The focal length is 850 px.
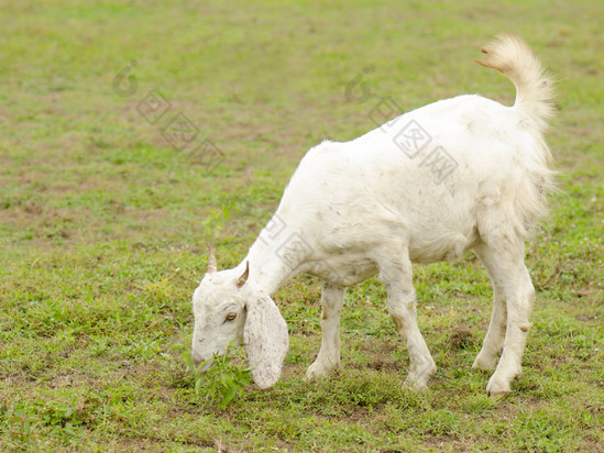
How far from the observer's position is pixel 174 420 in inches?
210

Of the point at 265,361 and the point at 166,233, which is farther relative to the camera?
the point at 166,233

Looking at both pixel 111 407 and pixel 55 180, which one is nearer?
pixel 111 407

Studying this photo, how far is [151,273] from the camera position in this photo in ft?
24.8

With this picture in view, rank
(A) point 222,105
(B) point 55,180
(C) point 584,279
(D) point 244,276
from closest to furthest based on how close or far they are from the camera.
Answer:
1. (D) point 244,276
2. (C) point 584,279
3. (B) point 55,180
4. (A) point 222,105

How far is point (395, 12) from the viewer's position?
18.8 m

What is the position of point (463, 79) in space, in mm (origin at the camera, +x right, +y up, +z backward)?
(2710, 2463, -14272)

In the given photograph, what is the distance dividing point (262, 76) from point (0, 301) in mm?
8774

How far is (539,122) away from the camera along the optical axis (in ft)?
20.6

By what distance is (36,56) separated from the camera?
15138mm

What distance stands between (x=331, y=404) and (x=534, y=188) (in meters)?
2.07

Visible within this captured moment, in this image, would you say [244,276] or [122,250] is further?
[122,250]

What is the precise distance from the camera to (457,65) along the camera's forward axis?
592 inches

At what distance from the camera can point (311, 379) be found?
592 centimetres

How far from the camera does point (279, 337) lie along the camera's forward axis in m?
5.35

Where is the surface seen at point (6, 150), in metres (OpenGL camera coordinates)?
(-3.87, 1.00, -10.95)

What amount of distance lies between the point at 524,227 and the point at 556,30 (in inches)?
485

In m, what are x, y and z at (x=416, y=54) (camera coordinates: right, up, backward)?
(2.11, 3.18, -15.71)

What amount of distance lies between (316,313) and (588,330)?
2.16 meters

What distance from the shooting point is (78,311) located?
6682 millimetres

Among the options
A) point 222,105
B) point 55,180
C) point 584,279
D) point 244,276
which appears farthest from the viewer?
point 222,105

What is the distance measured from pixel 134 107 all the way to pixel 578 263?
7684 millimetres

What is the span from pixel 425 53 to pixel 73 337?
10978 mm
